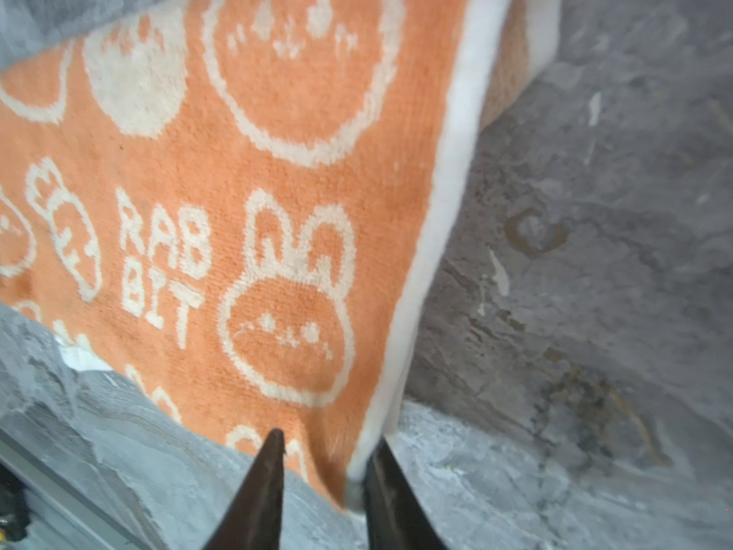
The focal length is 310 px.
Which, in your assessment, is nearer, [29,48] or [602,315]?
[602,315]

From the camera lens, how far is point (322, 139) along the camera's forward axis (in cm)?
8.0

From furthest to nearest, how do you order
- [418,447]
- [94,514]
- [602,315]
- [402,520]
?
[94,514] > [418,447] > [602,315] > [402,520]

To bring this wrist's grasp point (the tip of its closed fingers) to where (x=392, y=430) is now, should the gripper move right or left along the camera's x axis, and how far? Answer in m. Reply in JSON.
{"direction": "right", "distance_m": 0.023}

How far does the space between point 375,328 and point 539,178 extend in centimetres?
5.8

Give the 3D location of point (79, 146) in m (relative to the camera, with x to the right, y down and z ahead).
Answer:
(-0.115, -0.048, 0.107)

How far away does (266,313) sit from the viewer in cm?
10.4

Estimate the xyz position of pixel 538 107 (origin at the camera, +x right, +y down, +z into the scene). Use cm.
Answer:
(4.2, -3.9, 8.2)

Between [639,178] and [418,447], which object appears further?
[418,447]

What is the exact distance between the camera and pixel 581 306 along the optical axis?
91 mm

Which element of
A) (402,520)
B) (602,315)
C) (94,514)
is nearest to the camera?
(402,520)

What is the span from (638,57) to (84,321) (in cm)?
21.9

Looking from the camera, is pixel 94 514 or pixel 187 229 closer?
pixel 187 229

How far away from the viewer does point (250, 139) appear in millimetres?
85

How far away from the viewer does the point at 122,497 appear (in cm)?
19.4

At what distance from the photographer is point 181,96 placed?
0.09m

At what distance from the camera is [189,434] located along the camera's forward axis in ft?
0.50

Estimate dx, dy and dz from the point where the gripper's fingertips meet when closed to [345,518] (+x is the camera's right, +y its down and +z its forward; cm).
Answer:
(0.5, 5.1, 4.2)

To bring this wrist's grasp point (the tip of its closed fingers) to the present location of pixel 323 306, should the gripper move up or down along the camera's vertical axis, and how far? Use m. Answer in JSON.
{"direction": "up", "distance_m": 0.039}

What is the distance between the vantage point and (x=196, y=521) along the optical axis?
0.567ft

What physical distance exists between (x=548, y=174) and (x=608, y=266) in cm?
2.7

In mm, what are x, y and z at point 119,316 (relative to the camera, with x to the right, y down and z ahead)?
(-113, 18, 126)

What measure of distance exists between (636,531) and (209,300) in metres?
0.15

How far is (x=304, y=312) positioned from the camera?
4.00 inches

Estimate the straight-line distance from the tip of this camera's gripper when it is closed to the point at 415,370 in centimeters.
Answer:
3.9

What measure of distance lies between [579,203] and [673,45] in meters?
0.03

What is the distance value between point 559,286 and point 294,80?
0.286ft
